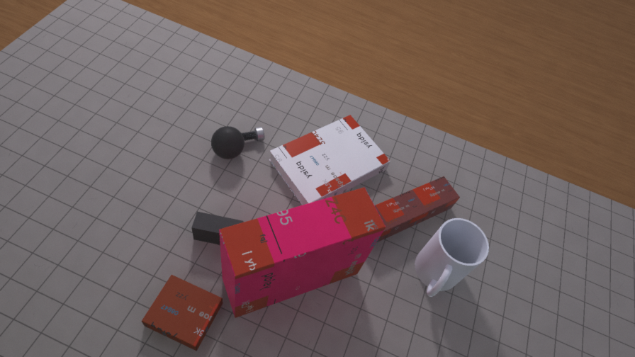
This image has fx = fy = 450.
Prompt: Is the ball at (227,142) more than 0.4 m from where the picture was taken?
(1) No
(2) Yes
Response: (2) Yes

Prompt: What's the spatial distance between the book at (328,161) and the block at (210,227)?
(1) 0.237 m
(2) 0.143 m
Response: (1) 0.237 m

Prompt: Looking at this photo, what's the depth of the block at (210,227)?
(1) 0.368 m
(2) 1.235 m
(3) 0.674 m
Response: (3) 0.674 m

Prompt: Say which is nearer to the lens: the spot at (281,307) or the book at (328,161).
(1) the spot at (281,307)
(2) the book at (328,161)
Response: (1) the spot at (281,307)

